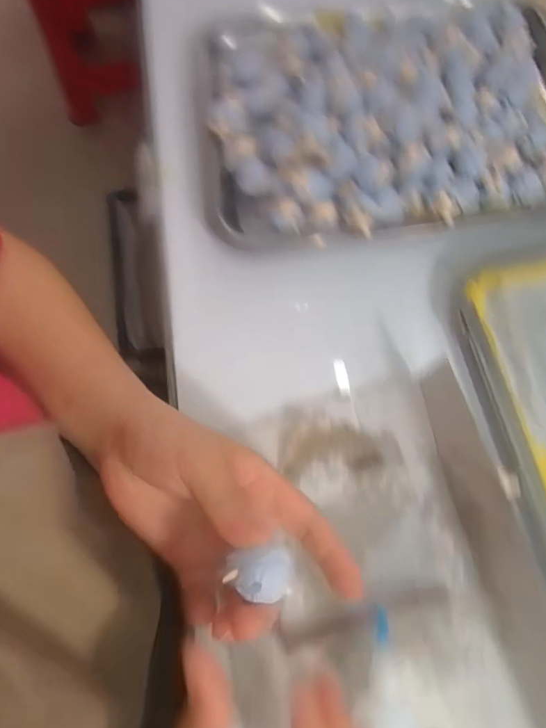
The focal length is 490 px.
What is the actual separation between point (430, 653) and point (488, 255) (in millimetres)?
262

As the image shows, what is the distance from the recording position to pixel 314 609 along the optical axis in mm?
306

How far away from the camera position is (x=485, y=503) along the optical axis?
0.298m

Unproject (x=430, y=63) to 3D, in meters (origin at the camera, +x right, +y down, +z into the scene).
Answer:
(0.143, -0.272, 0.401)

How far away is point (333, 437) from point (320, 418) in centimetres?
1.5

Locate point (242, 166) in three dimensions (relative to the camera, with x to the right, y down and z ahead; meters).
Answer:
(-0.025, -0.163, 0.386)

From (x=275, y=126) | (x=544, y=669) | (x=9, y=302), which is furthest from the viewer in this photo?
(x=275, y=126)

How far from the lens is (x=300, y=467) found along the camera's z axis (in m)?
0.331

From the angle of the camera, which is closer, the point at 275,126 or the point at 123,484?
the point at 123,484

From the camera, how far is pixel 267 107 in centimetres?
38.1

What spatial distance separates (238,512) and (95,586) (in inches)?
3.39

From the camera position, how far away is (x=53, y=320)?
0.336 meters

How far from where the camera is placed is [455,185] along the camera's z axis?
368 millimetres

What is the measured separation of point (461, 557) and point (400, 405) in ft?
0.321

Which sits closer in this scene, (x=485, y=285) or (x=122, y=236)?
(x=485, y=285)

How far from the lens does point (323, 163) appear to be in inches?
14.09

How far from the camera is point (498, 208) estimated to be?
14.60 inches

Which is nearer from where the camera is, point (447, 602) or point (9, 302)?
point (447, 602)

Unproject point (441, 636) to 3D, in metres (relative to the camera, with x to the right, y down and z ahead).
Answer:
(0.097, 0.152, 0.298)

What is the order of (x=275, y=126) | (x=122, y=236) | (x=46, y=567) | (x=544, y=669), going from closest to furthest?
(x=46, y=567), (x=544, y=669), (x=275, y=126), (x=122, y=236)

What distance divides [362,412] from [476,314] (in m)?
0.110

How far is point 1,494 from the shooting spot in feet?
0.764
